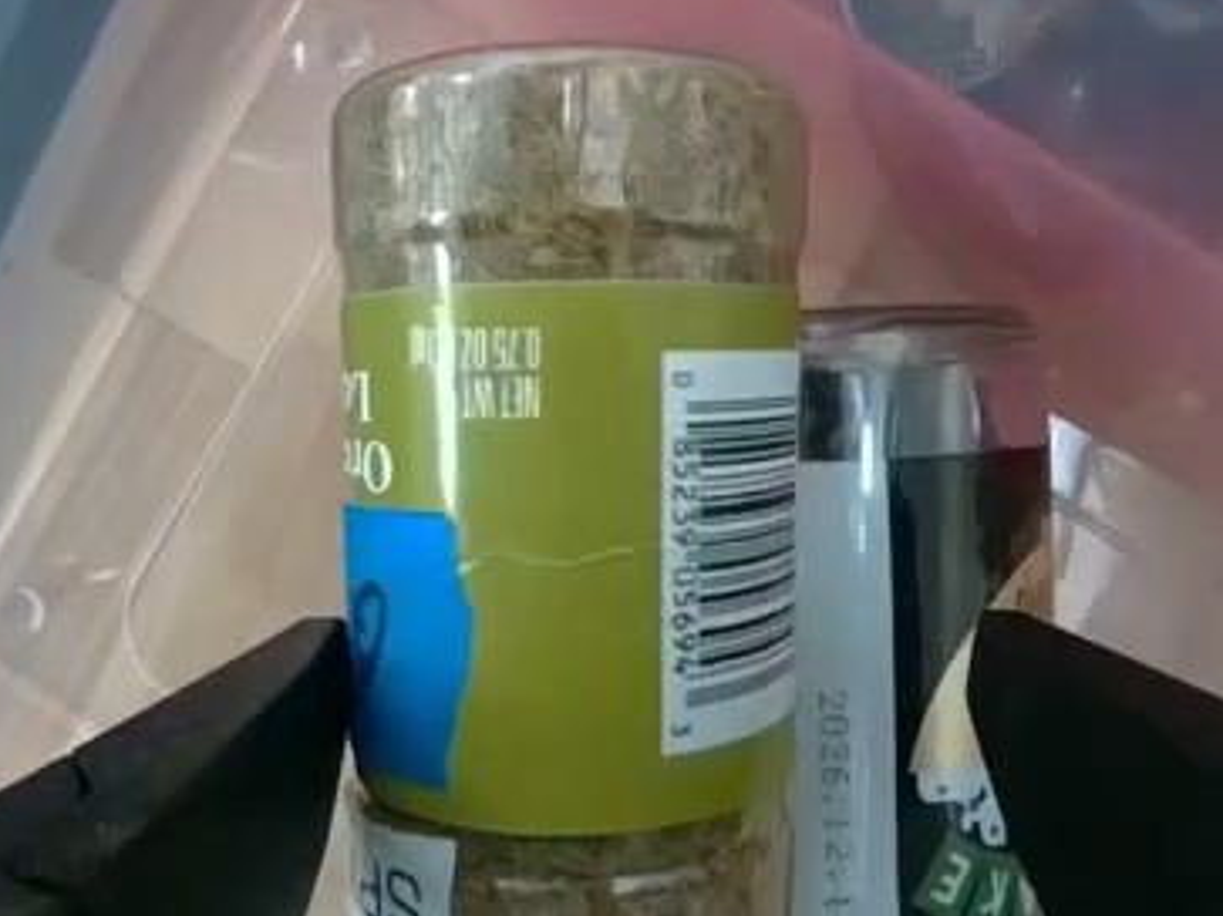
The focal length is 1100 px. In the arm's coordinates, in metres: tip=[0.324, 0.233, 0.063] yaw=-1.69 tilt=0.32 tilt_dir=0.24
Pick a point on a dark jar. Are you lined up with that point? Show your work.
Dark jar: at (958, 661)
Where the gripper would land: (663, 659)
Error right in the image ≈ 0.029 m
Error up in the image ≈ -0.001 m
Image right, in the arm's axes = (cos(yaw), sin(yaw)) = (cos(-1.69), sin(-1.69)) = (-0.119, -0.993)
Image up, in the arm's axes = (-sin(yaw), cos(yaw)) = (0.993, -0.119)
Move = error right * image right + error up * image up = 0.029 * (-0.119, -0.993) + (-0.001) * (0.993, -0.119) = (-0.004, -0.029) m
New position = tip + move = (0.324, 0.233) + (-0.004, -0.029) = (0.320, 0.204) m
Length of the move = sqrt((-0.004)^2 + (-0.029)^2) = 0.029 m
Lined up (within 0.02 m)? 0.029 >= 0.02, so no
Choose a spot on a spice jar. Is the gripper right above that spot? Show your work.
Spice jar: at (564, 459)
Where the gripper would land: (663, 659)
Error right in the image ≈ -0.006 m
Error up in the image ≈ 0.020 m
Image right, in the arm's axes = (cos(yaw), sin(yaw)) = (cos(-1.69), sin(-1.69)) = (-0.119, -0.993)
Image up, in the arm's axes = (-sin(yaw), cos(yaw)) = (0.993, -0.119)
Move = error right * image right + error up * image up = -0.006 * (-0.119, -0.993) + 0.020 * (0.993, -0.119) = (0.021, 0.004) m
New position = tip + move = (0.324, 0.233) + (0.021, 0.004) = (0.345, 0.237) m
Length of the move = sqrt(0.021^2 + 0.004^2) = 0.021 m
Lined up (within 0.02 m)? 0.021 >= 0.02, so no
